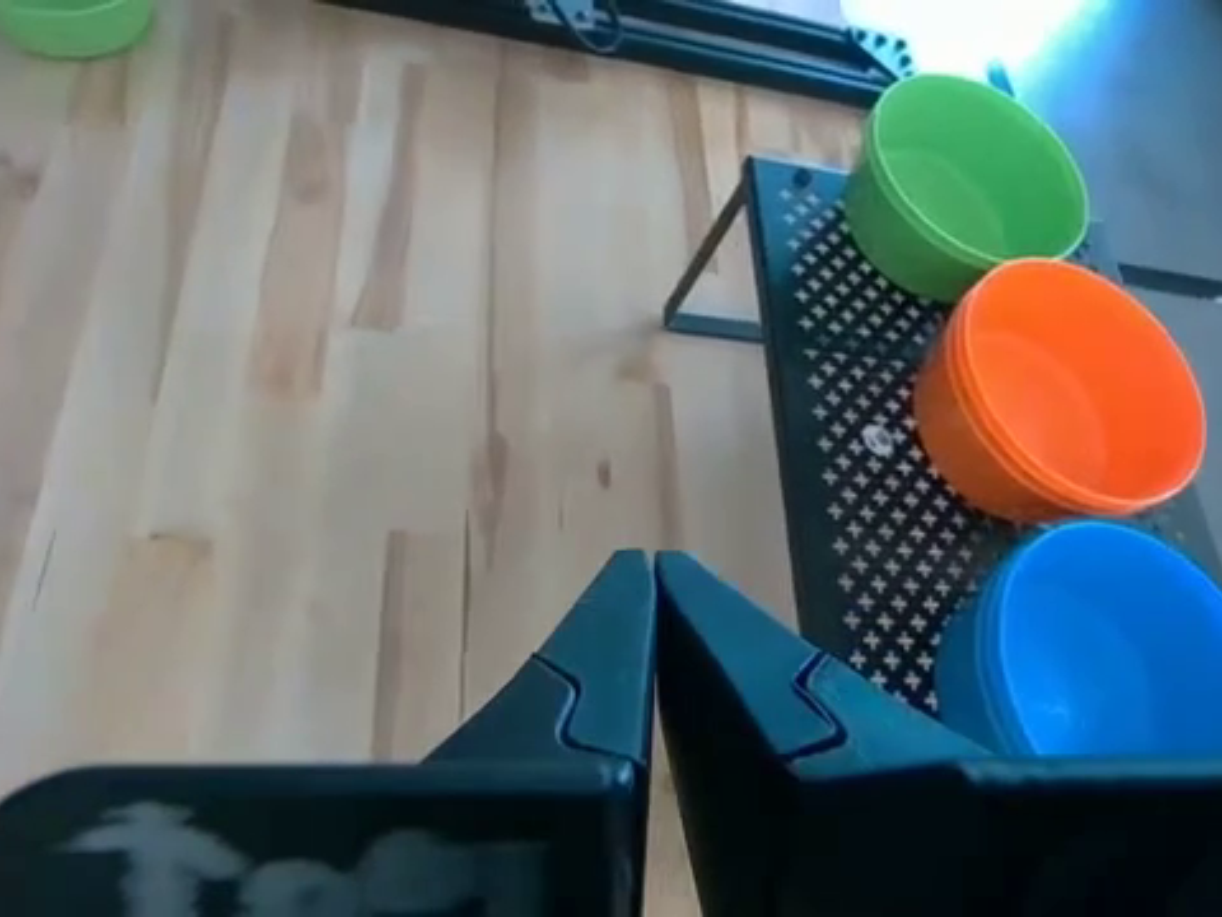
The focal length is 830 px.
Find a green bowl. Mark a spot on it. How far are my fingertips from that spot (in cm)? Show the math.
Where the fingertips would meet: at (669, 599), depth ≈ 10.9 cm
Green bowl: at (966, 192), depth ≈ 44.5 cm
Forward = object depth − fingertip depth = 44.5 − 10.9 = 33.6 cm
Right of the fingertips ≈ 19.3 cm
Down from the fingertips ≈ -16.2 cm
Distance = √(forward² + right² + down²) = √(33.6² + 19.3² + (-16.2)²) = 42.0 cm
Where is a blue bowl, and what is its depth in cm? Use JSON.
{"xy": [1101, 661], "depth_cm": 35.0}
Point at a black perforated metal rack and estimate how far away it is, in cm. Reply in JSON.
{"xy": [892, 548], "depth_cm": 36.2}
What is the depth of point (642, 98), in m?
0.660
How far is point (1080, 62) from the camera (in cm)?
258.8
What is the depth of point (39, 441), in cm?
43.5
